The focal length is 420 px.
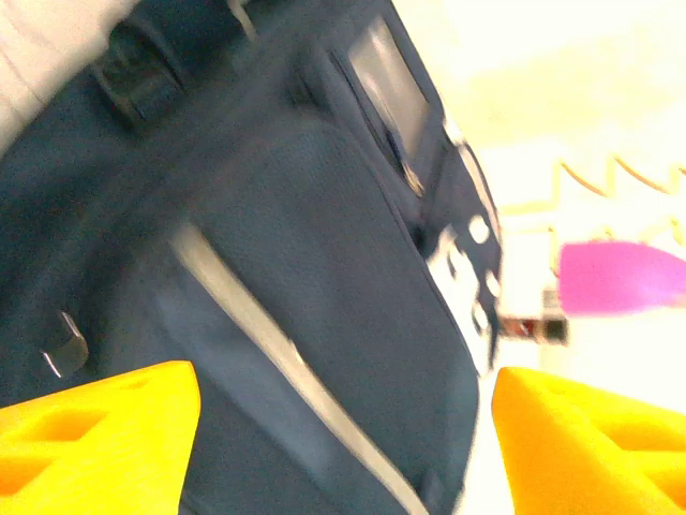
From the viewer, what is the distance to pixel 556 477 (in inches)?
2.67

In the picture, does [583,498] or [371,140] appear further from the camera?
[371,140]

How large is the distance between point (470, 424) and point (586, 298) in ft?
0.709

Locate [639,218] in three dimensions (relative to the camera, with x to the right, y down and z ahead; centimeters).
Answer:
(32.7, -4.1, 45.6)

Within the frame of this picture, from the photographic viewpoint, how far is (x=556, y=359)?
0.855 meters

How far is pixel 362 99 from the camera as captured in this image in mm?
259

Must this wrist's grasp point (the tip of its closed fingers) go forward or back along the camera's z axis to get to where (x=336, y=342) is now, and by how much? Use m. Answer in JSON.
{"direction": "forward", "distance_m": 0.106}

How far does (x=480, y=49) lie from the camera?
481 millimetres

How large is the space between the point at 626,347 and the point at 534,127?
0.514m

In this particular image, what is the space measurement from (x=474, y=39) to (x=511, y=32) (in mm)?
40

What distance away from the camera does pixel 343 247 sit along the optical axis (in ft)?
0.690

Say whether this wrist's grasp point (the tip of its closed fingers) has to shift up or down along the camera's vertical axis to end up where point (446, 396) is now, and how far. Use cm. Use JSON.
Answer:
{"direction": "down", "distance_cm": 5.9}

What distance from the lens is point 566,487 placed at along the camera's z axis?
0.065 meters

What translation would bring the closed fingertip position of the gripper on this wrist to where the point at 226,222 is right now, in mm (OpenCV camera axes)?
(-47, -43, 72)

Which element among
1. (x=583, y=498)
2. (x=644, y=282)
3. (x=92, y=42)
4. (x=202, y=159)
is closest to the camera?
(x=583, y=498)

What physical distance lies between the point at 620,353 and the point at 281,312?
0.846 m

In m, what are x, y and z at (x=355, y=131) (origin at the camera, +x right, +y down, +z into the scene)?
(0.008, -0.072, 0.243)

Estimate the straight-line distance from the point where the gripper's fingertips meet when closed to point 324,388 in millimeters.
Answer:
105

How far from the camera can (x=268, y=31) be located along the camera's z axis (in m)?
0.226

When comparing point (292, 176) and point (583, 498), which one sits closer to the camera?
point (583, 498)

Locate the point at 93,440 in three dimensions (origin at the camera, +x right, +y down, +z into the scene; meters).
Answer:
(-0.036, 0.027, 0.061)

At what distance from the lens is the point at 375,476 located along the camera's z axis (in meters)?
0.213

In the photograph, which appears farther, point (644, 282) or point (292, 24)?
point (644, 282)

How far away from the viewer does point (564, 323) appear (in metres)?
0.592

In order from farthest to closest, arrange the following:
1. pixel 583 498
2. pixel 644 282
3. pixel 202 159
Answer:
pixel 644 282, pixel 202 159, pixel 583 498

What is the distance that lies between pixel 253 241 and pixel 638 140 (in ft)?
1.748

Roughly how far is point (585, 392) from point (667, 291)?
15.93 inches
